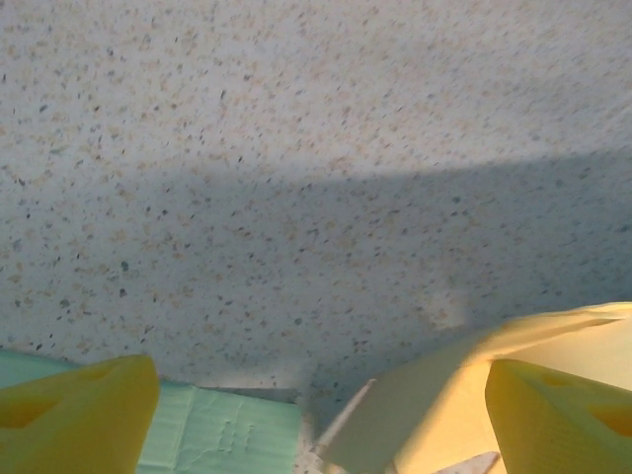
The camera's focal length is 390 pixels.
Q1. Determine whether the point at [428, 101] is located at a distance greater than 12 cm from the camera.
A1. yes

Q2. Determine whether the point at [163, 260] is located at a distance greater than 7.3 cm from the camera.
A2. yes

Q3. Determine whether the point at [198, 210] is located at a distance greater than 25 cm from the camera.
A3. no

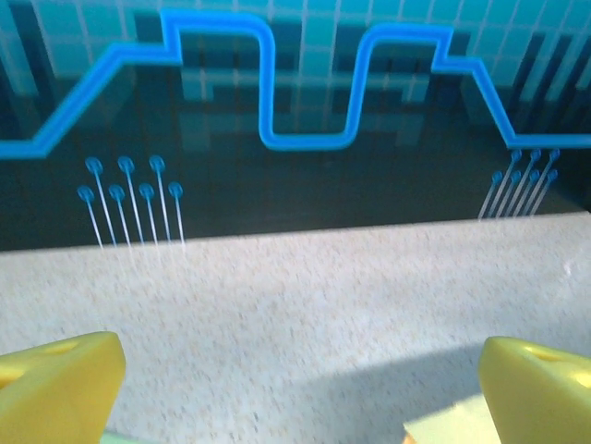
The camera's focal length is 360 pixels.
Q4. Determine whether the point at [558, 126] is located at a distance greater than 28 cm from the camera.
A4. yes

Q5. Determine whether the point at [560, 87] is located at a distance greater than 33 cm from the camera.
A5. yes

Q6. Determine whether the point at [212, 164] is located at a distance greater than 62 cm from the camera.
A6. no

